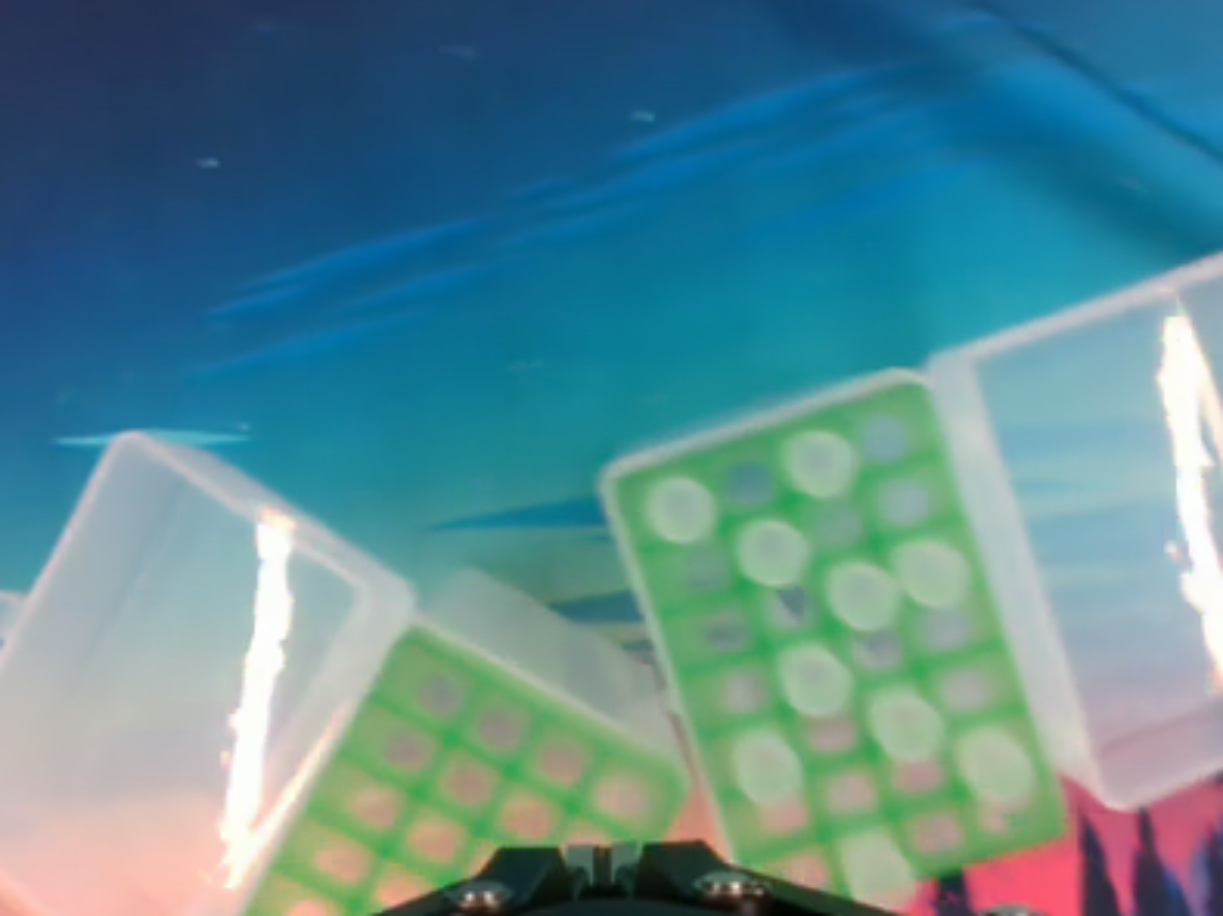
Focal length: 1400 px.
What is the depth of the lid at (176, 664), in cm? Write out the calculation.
Physical size ≈ 16.9 cm
Edge pixels: (29, 901), (279, 501)
Size in pixels = √((279 - 29)² + (901 - 501)²) = 472 px
Depth = focal length × physical size / size in pixels = 1400 × 16.9 / 472 = 50.1 cm
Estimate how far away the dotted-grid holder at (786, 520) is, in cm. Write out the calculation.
Physical size ≈ 12.3 cm
Edge pixels: (757, 419), (912, 884)
Size in pixels = √((912 - 757)² + (884 - 419)²) = 490 px
Depth = focal length × physical size / size in pixels = 1400 × 12.3 / 490 = 35.1 cm
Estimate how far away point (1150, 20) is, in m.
0.467
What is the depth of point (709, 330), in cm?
47.8
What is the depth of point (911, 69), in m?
0.468
